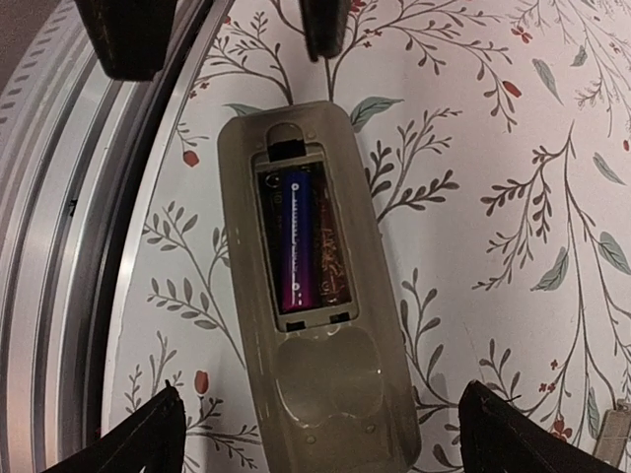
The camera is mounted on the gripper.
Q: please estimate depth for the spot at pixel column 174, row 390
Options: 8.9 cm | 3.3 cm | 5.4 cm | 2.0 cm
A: 8.9 cm
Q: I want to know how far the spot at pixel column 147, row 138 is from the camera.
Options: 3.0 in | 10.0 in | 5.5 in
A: 5.5 in
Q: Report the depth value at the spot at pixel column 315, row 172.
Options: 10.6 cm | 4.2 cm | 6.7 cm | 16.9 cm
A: 10.6 cm
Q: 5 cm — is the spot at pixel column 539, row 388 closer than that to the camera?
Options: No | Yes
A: No
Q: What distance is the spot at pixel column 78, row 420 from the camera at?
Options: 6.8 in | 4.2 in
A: 4.2 in
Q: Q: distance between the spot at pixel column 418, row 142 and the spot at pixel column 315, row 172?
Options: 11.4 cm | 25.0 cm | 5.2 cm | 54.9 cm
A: 5.2 cm
